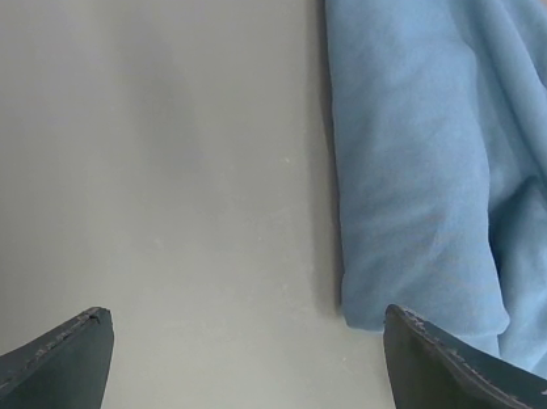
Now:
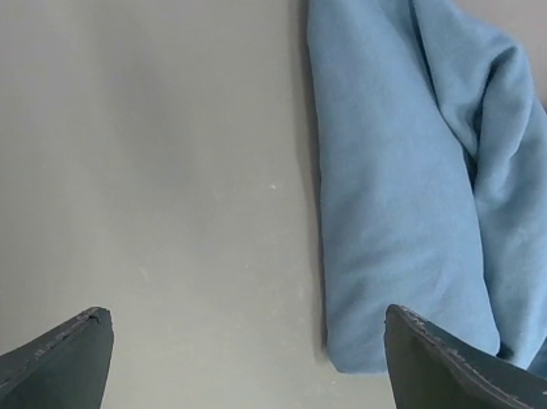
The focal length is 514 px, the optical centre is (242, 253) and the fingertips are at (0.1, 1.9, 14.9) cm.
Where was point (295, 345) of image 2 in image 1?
[306, 319]
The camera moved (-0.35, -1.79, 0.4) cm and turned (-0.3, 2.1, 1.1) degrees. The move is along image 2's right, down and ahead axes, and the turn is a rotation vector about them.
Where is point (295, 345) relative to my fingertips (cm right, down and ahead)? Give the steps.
Match in image 1: (306, 319)
Lens distortion: small
Corrected for the turn = (306, 319) rotated by (0.3, -2.1, -1.1) degrees = (288, 315)
Parallax in y = 315 - 345 = -30 px
Pixels from centre = 315 - 253 = 62 px
Depth = (focal length * move down - pixels from centre * move ahead) / parallax = (514 * (-1.79) - 62 * 0.4) / (-30) = (-920.06 - 24.8) / (-30) = -944.86 / (-30) = 31.5 cm
Right of the camera = (x - centre x) * depth / focal length = (295 - 242) * 31.5 / 514 = 3.2 cm
Down from the camera = (y - centre y) * depth / focal length = (345 - 253) * 31.5 / 514 = 5.6 cm
From the fingertips = (right, down, depth) - fingertips = (3.2, 5.6, 31.5) - (0.1, 1.9, 14.9) = (3.1, 3.7, 16.6) cm
Would the fingertips close on that exact spot? no
